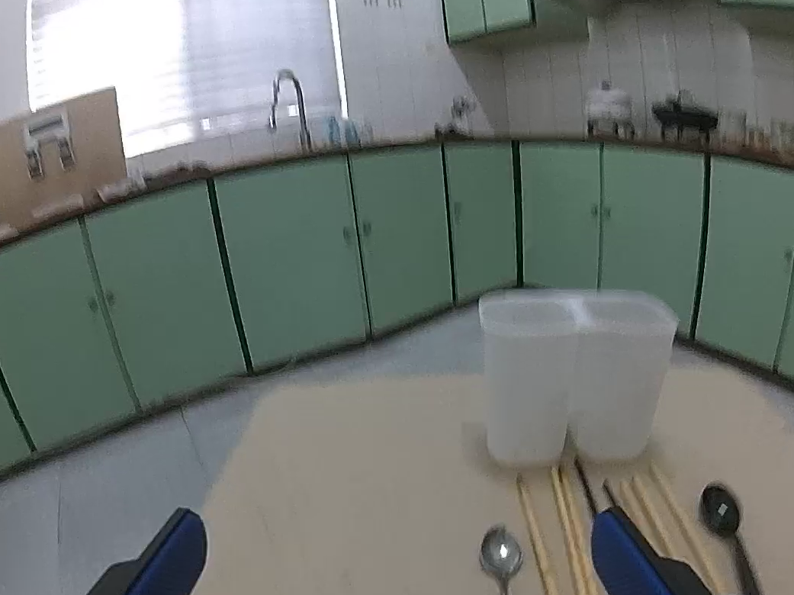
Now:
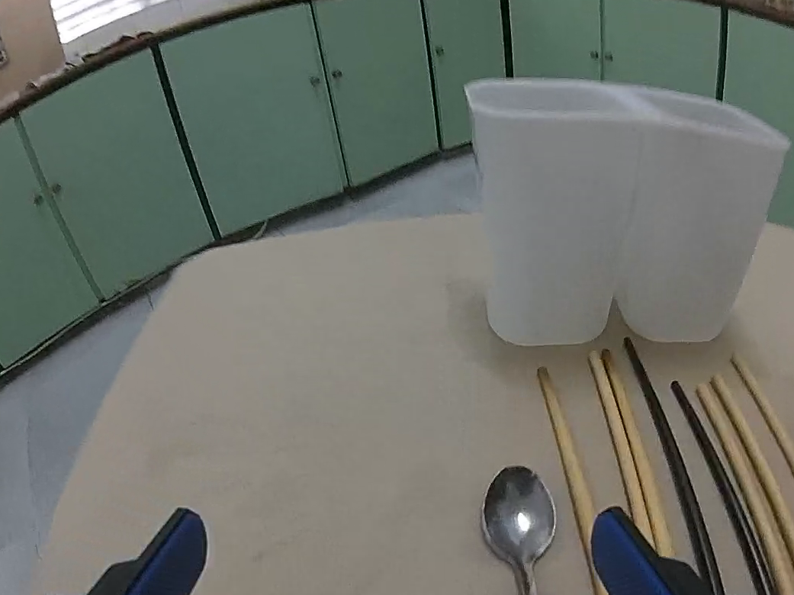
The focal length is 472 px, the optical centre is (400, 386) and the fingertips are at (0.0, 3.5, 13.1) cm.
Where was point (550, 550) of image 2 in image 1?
[520, 573]
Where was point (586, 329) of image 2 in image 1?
[550, 453]
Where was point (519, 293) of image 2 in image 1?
[507, 433]
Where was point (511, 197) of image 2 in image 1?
[502, 383]
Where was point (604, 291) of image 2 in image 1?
[559, 431]
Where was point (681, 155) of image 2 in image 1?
[602, 352]
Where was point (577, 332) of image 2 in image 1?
[544, 455]
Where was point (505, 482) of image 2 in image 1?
[494, 532]
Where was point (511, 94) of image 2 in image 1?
[506, 311]
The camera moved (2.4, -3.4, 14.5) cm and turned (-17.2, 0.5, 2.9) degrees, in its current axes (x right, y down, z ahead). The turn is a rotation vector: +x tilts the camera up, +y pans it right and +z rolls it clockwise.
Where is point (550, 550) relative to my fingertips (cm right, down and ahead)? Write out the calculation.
In image 1: (520, 573)
Lens distortion: significant, but it mostly cancels in the depth
Without the rotation = (520, 573) rotated by (17.2, -0.5, -2.9) degrees = (513, 417)
Disparity in y = 417 − 550 = -133 px
Pixels from centre = 417 − 386 = 31 px
Depth = (focal length × move down − pixels from centre × move ahead) ÷ disparity = (472 × (-3.4) − 31 × 14.5) ÷ (-133) = (-1604.8 − 449.5) ÷ (-133) = -2054.3 ÷ (-133) = 15.4 cm
Right of the camera ≈ 5.3 cm
Down from the camera ≈ 5.8 cm
From the fingertips = (right, down, depth) − fingertips = (5.3, 5.8, 15.4) − (0.0, 3.5, 13.1) = (5.3, 2.3, 2.3) cm
If I closed now, would that point be between the fingertips? no
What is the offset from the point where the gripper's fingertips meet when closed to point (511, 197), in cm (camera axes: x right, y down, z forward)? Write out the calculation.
In image 1: (502, 383)
Lens distortion: too large to triangulate
Depth by eye ≈ 17.9 cm
Right of the camera ≈ 4.5 cm
Down from the camera ≈ -7.7 cm
From the fingertips = (right, down, depth) − fingertips = (4.5, -7.7, 17.9) − (0.0, 3.5, 13.1) = (4.5, -11.2, 4.8) cm
If I closed now, would that point be between the fingertips? no
